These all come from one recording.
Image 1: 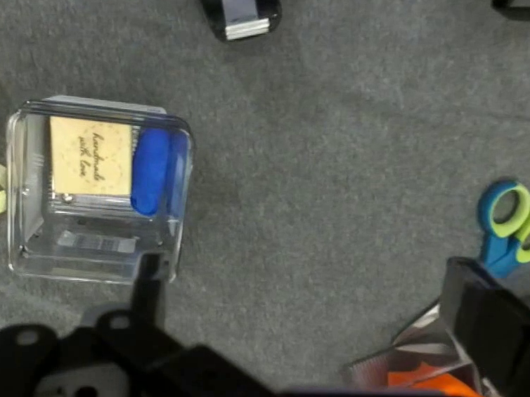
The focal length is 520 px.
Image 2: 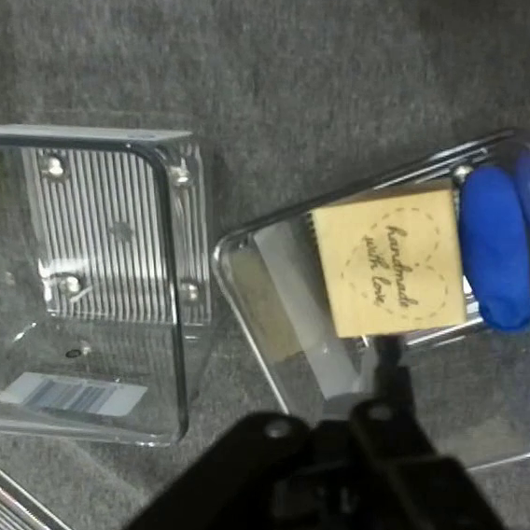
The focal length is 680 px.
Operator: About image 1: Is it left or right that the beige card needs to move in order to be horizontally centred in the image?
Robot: right
